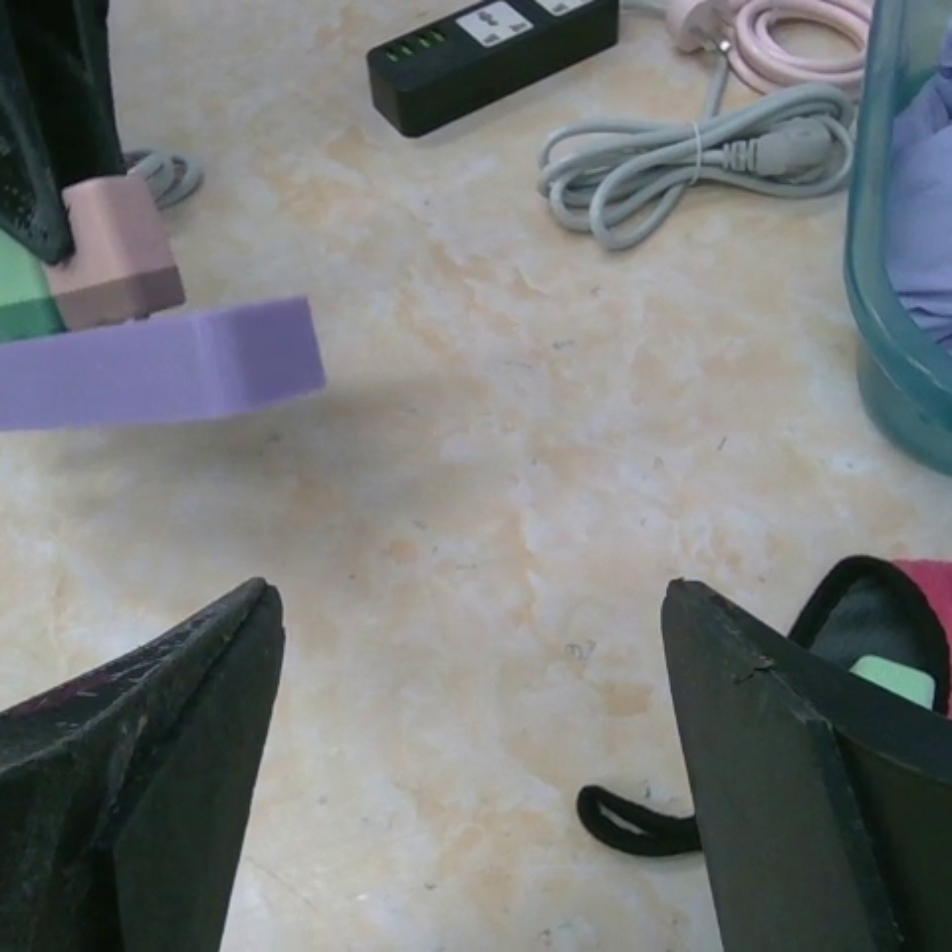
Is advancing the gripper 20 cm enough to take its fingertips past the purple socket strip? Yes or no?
yes
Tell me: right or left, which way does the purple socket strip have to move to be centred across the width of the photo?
right
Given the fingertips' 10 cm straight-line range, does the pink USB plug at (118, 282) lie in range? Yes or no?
no
